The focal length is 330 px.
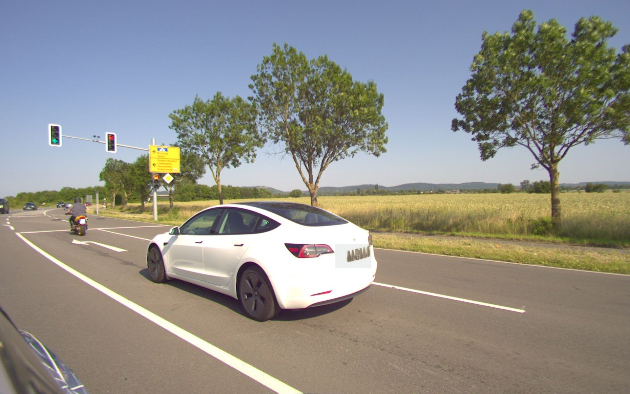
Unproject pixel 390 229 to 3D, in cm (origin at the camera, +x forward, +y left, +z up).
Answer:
(403, -99, -40)

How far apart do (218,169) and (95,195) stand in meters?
19.1

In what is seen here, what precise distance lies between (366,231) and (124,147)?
24.9 meters

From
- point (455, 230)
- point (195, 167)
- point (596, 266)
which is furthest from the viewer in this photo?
point (195, 167)

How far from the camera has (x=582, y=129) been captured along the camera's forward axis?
1401cm

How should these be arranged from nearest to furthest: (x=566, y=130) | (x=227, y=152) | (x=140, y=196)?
(x=566, y=130)
(x=227, y=152)
(x=140, y=196)

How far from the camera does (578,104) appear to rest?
13.2 meters

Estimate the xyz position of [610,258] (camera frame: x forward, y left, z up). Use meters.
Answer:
(8.33, -7.65, -1.55)

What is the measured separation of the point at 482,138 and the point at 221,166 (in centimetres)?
2546

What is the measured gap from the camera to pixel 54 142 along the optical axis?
818 inches

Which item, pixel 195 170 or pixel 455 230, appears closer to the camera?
pixel 455 230

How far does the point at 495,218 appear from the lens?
19.1 metres

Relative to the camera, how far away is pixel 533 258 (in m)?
8.33

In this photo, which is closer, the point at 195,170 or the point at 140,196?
the point at 195,170

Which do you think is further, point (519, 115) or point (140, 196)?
point (140, 196)

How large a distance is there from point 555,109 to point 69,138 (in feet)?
90.9

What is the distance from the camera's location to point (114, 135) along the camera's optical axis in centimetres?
2309

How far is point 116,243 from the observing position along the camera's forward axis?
38.2ft

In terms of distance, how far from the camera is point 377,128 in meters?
26.7

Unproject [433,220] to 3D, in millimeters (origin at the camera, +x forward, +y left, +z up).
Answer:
(18619, -7038, -1350)

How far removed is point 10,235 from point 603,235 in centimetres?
2578

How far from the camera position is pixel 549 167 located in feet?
48.4

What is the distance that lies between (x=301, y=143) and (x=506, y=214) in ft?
44.0
